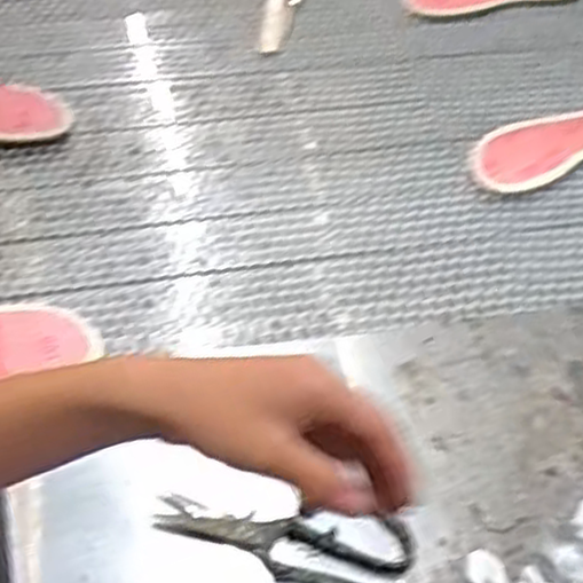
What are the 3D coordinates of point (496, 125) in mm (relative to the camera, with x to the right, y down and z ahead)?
(218, -177, 939)

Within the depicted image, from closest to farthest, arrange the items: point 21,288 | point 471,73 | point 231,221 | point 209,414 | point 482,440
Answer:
point 209,414 → point 482,440 → point 21,288 → point 231,221 → point 471,73

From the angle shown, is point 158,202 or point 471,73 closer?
point 158,202

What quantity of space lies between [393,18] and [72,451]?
29.86 inches

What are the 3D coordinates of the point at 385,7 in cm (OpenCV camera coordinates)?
(11.4, -34.4, 106.0)

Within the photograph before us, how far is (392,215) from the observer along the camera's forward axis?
85.5cm

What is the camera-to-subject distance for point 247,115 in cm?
93.4

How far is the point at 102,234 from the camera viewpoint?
0.81m

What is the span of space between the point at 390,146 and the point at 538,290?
223mm

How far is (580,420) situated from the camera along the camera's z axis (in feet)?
2.24

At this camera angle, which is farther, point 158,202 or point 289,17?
point 289,17

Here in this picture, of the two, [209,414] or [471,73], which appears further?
[471,73]

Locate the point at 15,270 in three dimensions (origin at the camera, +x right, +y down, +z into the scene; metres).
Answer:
(-0.241, -0.018, 0.763)

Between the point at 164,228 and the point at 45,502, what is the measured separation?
314 millimetres

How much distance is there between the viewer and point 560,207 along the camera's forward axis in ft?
2.85

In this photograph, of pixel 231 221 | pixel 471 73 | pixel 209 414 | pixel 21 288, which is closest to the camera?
pixel 209 414

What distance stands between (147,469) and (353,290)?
266 millimetres

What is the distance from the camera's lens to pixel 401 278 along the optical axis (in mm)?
808

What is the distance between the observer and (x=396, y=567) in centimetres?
59.9

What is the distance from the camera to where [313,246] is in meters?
0.83

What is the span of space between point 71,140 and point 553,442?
0.54 meters

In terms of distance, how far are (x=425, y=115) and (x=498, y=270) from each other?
0.720ft

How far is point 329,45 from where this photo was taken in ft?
3.30
